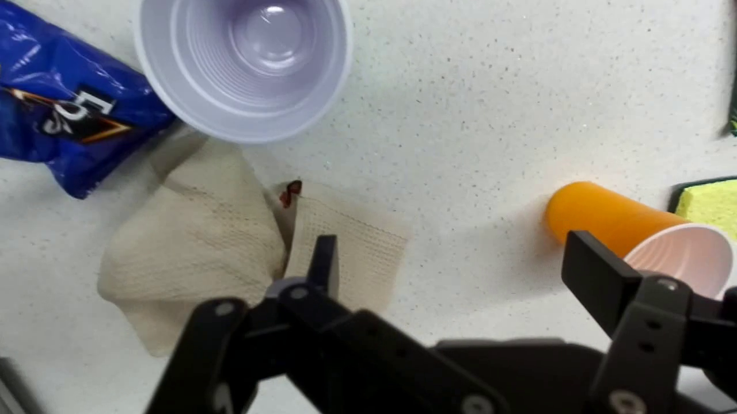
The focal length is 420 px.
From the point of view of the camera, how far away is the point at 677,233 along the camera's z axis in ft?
0.99

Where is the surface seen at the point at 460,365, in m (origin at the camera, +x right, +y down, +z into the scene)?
(0.019, 0.033, 0.087)

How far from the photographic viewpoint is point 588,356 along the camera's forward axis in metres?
0.09

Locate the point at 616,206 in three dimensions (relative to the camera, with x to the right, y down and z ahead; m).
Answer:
(0.192, -0.001, 0.330)

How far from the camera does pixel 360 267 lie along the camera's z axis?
0.36 meters

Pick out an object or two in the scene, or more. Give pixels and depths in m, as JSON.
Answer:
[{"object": "beige cloth", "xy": [201, 248], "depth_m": 0.300}, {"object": "orange cup", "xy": [604, 213], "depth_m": 0.329}]

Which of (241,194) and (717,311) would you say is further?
(241,194)

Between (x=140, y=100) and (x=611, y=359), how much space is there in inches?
11.36

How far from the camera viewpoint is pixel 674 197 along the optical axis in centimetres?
40.3

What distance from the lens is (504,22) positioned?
314 millimetres

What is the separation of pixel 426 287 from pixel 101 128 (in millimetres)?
298

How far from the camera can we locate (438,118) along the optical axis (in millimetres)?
340

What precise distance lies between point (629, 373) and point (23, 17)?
33.7 centimetres

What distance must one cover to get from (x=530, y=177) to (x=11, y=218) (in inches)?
16.80

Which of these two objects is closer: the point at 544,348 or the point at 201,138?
the point at 544,348

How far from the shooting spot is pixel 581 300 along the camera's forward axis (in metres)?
0.15

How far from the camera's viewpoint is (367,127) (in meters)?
0.34

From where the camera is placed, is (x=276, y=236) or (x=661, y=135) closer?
(x=276, y=236)
